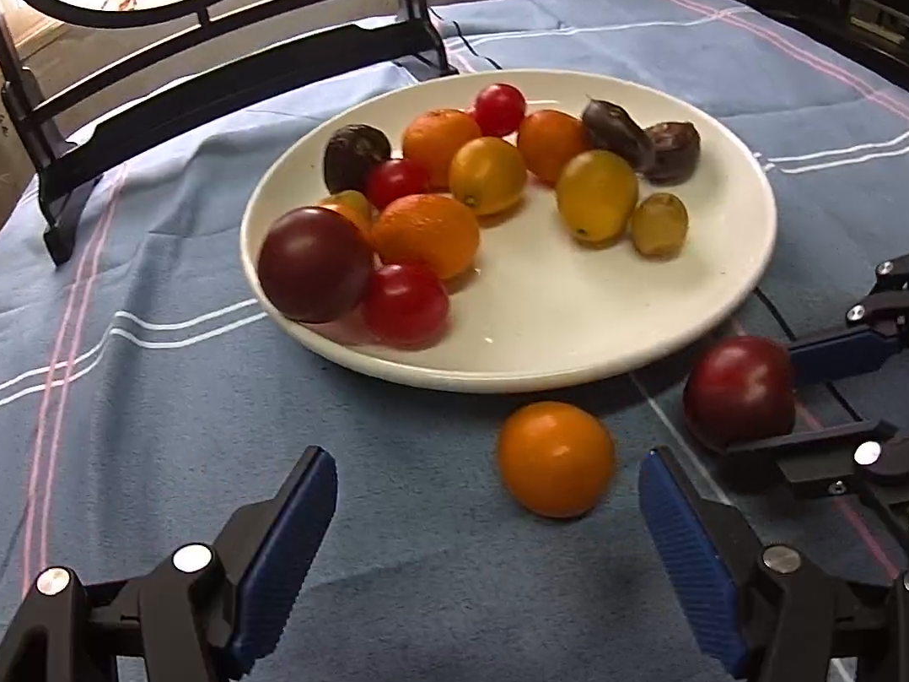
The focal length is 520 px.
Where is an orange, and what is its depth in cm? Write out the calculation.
Pixel: (557, 456)
Opposite edges: (500, 432), (607, 486)
Size in the image = √((607 − 500)² + (486 − 432)²) = 120 px
Physical size ≈ 3.5 cm
Distance from the camera = focal length × physical size / size in the image = 520 × 3.5 / 120 = 15.2 cm
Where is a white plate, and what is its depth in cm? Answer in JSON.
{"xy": [547, 311], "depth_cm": 20.7}
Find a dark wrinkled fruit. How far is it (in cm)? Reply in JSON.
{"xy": [356, 148], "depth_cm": 24.0}
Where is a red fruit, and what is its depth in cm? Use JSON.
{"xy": [739, 387], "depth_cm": 13.9}
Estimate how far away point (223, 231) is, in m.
0.286
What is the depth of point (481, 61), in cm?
43.2
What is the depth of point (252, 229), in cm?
22.0
